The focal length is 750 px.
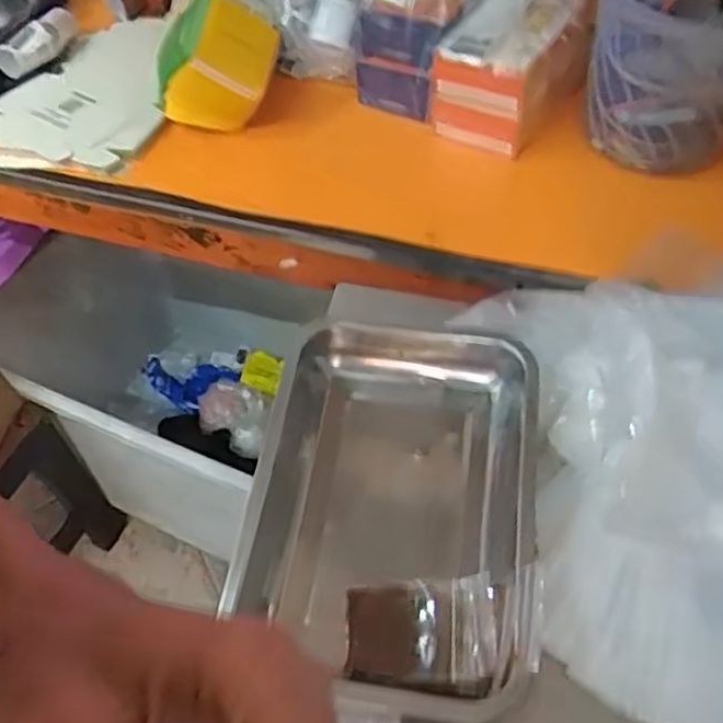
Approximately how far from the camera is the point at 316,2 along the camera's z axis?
98.7 cm

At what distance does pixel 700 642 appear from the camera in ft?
1.685

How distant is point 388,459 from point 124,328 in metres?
1.161

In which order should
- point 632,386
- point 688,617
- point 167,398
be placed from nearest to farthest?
point 688,617, point 632,386, point 167,398

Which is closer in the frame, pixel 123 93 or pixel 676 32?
pixel 676 32

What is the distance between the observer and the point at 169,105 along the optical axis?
0.903 m

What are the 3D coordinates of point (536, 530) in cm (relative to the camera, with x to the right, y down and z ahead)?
(13.0, 12.6, 55.6)

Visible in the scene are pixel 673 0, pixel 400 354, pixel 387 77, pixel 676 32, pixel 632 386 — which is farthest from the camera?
pixel 387 77

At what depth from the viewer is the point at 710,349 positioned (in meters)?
0.589

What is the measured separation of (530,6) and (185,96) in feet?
1.345

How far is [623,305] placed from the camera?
0.620m

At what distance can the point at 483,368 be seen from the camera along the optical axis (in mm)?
649

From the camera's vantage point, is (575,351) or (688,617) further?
(575,351)

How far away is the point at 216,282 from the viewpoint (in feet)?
5.136

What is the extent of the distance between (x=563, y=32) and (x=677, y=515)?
0.582 metres

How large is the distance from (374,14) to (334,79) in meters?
0.136

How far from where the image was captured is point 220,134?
921mm

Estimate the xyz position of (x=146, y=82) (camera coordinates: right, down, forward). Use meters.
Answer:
(-0.279, -0.361, 0.973)

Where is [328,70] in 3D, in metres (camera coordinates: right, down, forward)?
(-0.044, -0.387, 1.000)

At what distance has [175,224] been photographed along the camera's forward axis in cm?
86.1

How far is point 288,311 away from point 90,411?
1.785ft

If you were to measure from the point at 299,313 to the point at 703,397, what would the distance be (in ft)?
3.431
